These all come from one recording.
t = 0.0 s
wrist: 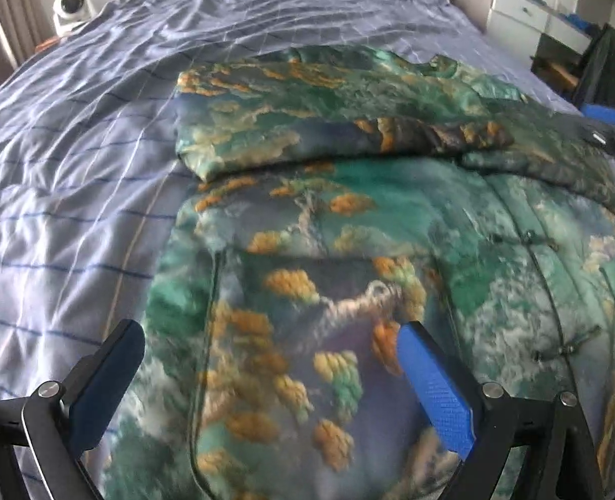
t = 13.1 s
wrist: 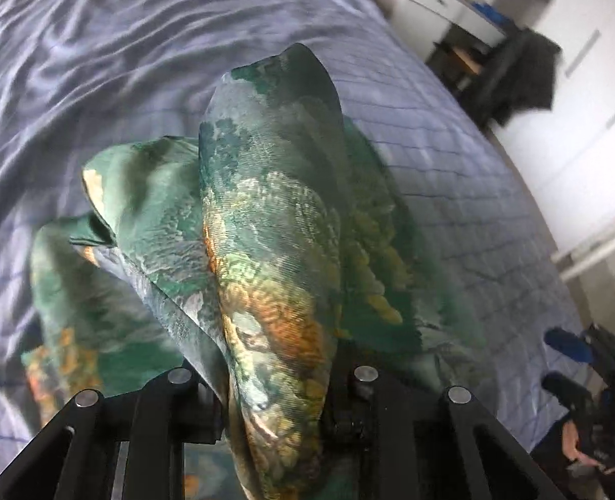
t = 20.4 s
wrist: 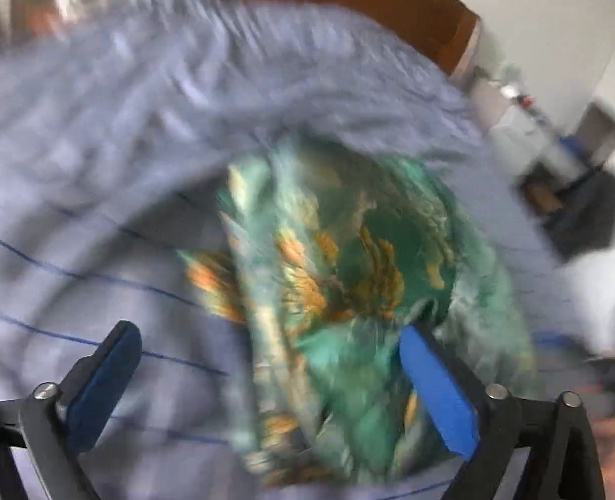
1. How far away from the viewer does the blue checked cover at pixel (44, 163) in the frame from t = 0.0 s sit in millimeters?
approximately 237 mm
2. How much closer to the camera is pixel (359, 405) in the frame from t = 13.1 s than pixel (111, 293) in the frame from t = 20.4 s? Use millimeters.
137 mm
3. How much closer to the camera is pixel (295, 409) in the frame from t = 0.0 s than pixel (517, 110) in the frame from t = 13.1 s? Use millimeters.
1616 mm
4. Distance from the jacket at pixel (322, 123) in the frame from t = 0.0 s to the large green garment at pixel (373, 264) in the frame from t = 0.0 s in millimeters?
approximately 150 mm
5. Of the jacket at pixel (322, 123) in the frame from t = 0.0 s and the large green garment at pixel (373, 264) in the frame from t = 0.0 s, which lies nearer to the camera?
the large green garment
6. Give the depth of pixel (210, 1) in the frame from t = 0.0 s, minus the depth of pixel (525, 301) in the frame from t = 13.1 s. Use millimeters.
401 mm
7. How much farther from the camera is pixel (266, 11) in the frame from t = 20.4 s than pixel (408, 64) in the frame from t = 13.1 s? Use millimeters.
336 mm
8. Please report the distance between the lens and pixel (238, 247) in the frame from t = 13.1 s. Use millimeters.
approximately 78 mm
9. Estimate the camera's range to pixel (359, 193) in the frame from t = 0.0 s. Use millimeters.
approximately 206 mm
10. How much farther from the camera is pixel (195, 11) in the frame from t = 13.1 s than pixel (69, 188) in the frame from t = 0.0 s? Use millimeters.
295 mm
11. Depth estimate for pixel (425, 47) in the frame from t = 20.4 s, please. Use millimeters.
approximately 1343 mm
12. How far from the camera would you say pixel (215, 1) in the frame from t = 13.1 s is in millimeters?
approximately 572 mm
